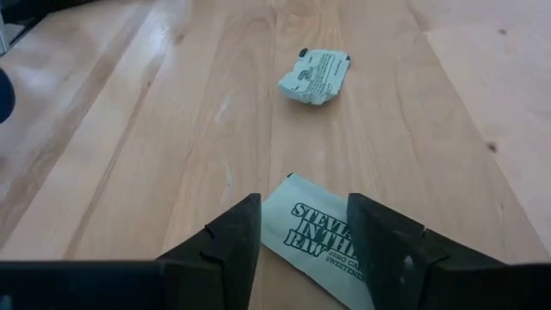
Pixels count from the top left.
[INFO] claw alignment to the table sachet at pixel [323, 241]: 0.8cm right; 1.3cm down
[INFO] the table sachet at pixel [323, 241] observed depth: 10.8cm
